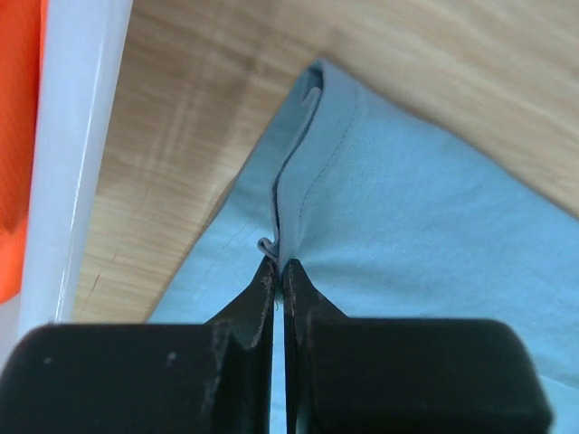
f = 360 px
The point at (245, 172) is less than 30 cm from camera, true? Yes
Work out how much farther the point at (478, 251) lies from the camera than the hem at (298, 172) does. Round it. ~4 cm
Which is further off, the point at (199, 248) or the point at (103, 155)? The point at (199, 248)
Between the point at (245, 172) and the hem at (298, 172), how far is it? Round it. ~3 cm
distance from camera to the point at (561, 402)? Round it. ~32 cm
distance from the point at (418, 218) to the point at (199, 248)? Round it. ~13 cm
